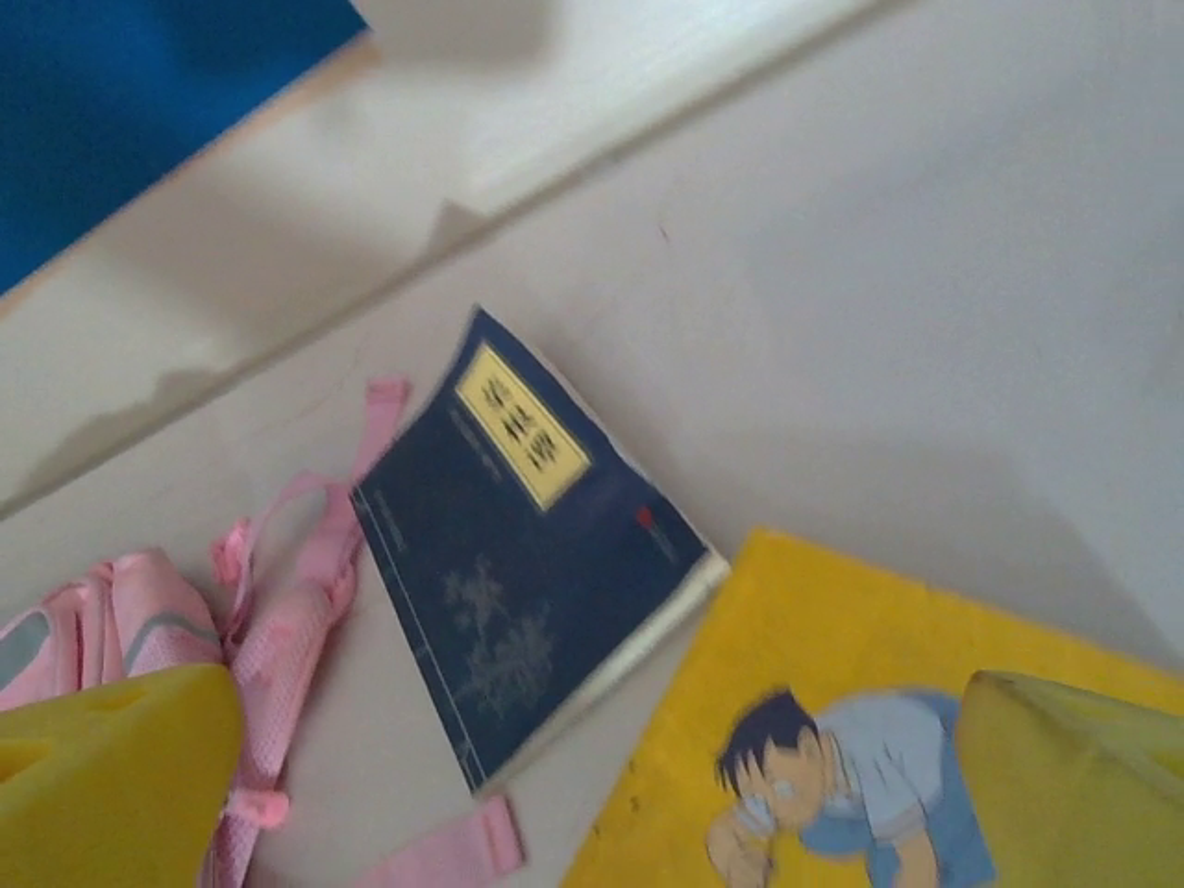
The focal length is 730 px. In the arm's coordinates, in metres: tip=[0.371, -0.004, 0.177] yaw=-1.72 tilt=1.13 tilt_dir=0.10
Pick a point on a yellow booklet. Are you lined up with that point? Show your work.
Yellow booklet: pixel (796, 759)
Spot straight below the gripper: (845, 834)
Error right in the picture ≈ -0.010 m
Error up in the picture ≈ 0.021 m
Picture right, in the arm's axes = (cos(yaw), sin(yaw)) = (cos(-1.72), sin(-1.72)) = (-0.149, -0.989)
Picture up, in the arm's axes = (-sin(yaw), cos(yaw)) = (0.989, -0.149)
Move = error right · picture right + error up · picture up = -0.010 · (-0.149, -0.989) + 0.021 · (0.989, -0.149) = (0.022, 0.007) m
New position = tip + move = (0.371, -0.004) + (0.022, 0.007) = (0.393, 0.003) m
Length of the move = √(0.022² + 0.007²) = 0.023 m
Lined up (within 0.02 m)? 0.023 ≥ 0.02, so no
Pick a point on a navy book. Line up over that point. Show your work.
Navy book: pixel (541, 565)
Spot straight below the gripper: (845, 834)
Error right in the picture ≈ -0.104 m
Error up in the picture ≈ 0.106 m
Picture right, in the arm's axes = (cos(yaw), sin(yaw)) = (cos(-1.72), sin(-1.72)) = (-0.149, -0.989)
Picture up, in the arm's axes = (-sin(yaw), cos(yaw)) = (0.989, -0.149)
Move = error right · picture right + error up · picture up = -0.104 · (-0.149, -0.989) + 0.106 · (0.989, -0.149) = (0.120, 0.087) m
New position = tip + move = (0.371, -0.004) + (0.120, 0.087) = (0.491, 0.083) m
Length of the move = √(0.120² + 0.087²) = 0.148 m
Lined up before moving (within 0.02 m)? 0.148 ≥ 0.02, so no
